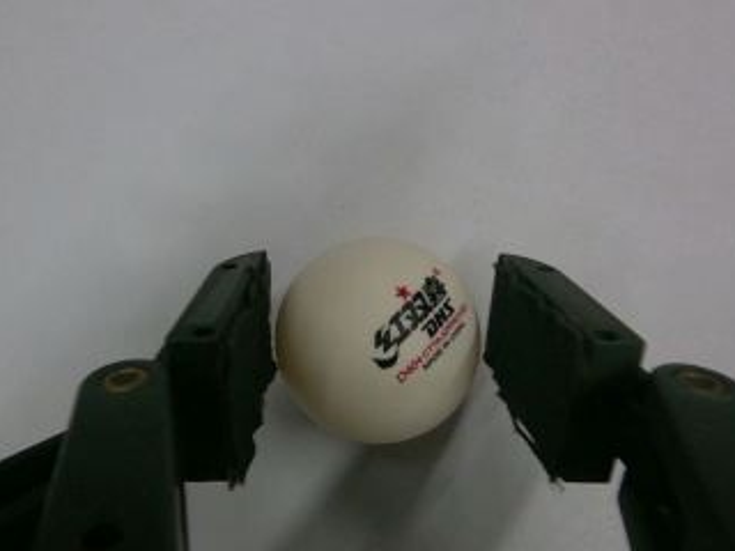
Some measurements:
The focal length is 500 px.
> Can you tell how far the spot at pixel <26, 138> is from the camera? [cm] Leave out the unit.
13.4
> the camera and the spot at pixel <109, 65> more than 20 cm apart?
no
> What distance is there between the spot at pixel <550, 180> and the spot at pixel <109, 65>? [cm] Leave out the unit.
13.0
